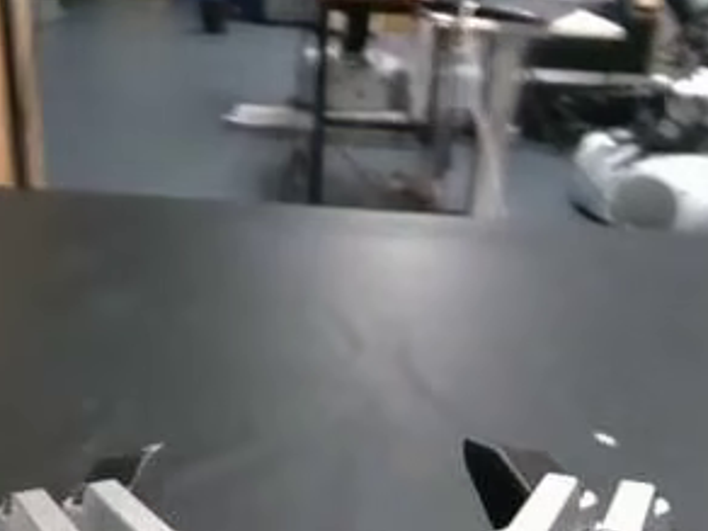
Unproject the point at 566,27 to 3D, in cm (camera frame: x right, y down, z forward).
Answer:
(38.9, -44.0, 152.6)

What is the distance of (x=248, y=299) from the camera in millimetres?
469

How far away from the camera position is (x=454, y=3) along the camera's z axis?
152.9cm

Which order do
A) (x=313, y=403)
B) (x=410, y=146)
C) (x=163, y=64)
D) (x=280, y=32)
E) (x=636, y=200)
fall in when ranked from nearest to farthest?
(x=313, y=403)
(x=636, y=200)
(x=410, y=146)
(x=163, y=64)
(x=280, y=32)

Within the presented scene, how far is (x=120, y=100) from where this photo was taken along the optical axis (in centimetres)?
387.3

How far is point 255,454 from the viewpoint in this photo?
1.139ft

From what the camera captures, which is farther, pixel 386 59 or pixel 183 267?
pixel 386 59

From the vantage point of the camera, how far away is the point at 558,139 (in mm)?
3670

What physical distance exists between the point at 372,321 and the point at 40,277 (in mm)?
204

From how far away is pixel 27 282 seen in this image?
18.38 inches

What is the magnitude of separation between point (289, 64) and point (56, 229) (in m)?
4.505

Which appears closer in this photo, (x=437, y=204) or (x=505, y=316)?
(x=505, y=316)

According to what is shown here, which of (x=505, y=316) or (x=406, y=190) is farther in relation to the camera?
(x=406, y=190)

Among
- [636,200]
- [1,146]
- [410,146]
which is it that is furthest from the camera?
[410,146]

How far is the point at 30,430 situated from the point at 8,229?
0.228 m

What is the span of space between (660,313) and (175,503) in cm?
31.5

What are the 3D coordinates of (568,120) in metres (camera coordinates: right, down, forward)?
(0.943, -0.645, 3.660)

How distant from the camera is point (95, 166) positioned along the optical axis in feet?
9.852

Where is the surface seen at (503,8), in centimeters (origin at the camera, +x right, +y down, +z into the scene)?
(27.7, -48.4, 154.2)

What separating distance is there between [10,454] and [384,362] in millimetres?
189

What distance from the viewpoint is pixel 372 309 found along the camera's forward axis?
0.471m

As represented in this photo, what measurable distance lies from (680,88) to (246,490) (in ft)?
4.501

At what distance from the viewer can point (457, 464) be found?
355 mm
